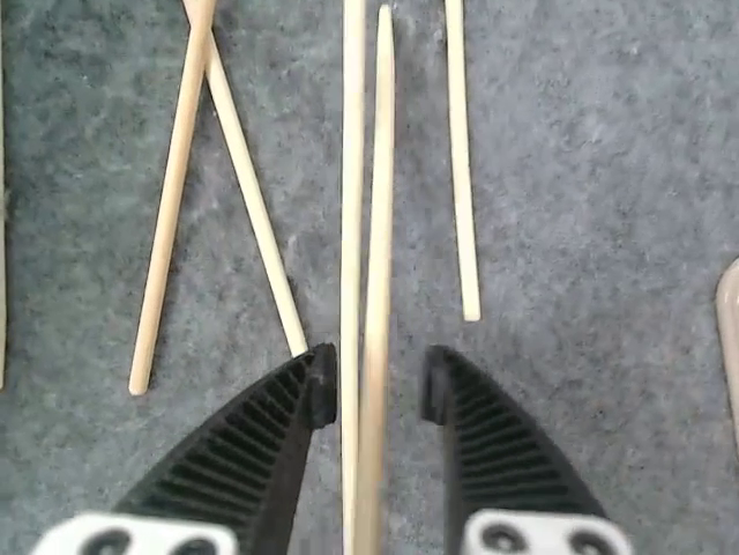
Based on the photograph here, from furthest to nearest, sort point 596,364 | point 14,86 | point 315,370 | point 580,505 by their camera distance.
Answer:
point 596,364
point 14,86
point 315,370
point 580,505

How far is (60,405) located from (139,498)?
0.352 ft

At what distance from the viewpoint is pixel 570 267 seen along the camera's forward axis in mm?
184

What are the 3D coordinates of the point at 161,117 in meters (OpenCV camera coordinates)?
(-0.069, -0.051, 0.164)

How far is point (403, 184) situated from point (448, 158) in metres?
0.018

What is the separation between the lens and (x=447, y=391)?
0.115 meters

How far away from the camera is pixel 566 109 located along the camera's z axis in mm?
181

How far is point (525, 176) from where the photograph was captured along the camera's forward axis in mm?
180

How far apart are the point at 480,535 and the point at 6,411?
6.37 inches

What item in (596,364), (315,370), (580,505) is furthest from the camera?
(596,364)

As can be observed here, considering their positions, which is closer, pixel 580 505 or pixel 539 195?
pixel 580 505

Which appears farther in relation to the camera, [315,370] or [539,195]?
[539,195]

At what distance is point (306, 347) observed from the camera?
0.174 meters

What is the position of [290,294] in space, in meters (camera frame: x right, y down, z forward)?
(-0.030, 0.005, 0.173)

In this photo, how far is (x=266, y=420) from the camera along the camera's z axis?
10.2 cm

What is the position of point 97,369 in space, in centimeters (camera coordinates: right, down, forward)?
(-9.1, 2.9, 16.8)

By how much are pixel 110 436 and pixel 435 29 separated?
171 mm

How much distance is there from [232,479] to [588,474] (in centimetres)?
14.9

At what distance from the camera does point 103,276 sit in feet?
0.544

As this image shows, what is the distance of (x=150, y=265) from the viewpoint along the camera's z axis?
16.6 centimetres

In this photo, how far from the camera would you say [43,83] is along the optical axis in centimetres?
16.0
